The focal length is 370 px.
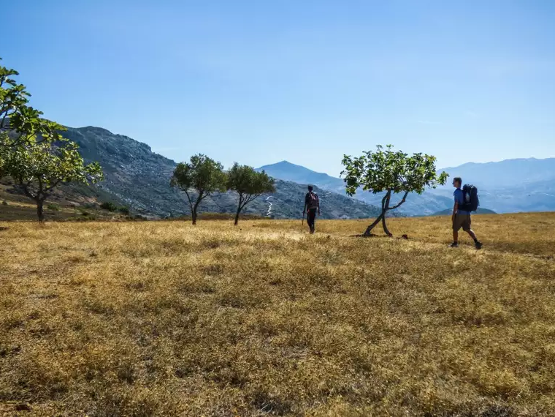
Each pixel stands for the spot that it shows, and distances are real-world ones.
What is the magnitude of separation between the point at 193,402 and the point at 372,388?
332cm

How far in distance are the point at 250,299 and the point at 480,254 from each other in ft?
45.2

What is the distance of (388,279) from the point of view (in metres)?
14.1

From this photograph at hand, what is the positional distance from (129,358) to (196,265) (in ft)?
23.7

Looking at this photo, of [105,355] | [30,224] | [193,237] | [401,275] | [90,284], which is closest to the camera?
[105,355]

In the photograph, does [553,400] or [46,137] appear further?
[46,137]

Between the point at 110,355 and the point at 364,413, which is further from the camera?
the point at 110,355

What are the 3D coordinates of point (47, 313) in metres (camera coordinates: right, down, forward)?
(-5.90, 2.70, 9.46)

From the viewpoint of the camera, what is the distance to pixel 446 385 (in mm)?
7072

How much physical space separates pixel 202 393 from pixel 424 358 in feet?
15.7

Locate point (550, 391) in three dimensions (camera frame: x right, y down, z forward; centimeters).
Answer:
(515, 343, 694)

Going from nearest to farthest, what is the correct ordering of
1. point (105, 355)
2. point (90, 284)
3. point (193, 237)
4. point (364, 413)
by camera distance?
point (364, 413)
point (105, 355)
point (90, 284)
point (193, 237)

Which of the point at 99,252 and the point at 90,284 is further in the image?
the point at 99,252

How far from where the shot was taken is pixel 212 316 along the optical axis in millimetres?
9990

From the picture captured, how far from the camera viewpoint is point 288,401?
6604 mm

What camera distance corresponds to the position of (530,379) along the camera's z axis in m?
7.30

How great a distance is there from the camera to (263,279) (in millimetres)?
13381

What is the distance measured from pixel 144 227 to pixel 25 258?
12.1 metres

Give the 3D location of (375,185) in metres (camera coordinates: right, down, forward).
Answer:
(8.81, -2.05, 33.07)

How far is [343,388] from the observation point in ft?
23.0

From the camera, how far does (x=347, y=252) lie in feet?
60.2

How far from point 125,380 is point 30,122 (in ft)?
18.5

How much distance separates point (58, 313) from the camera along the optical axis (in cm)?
953
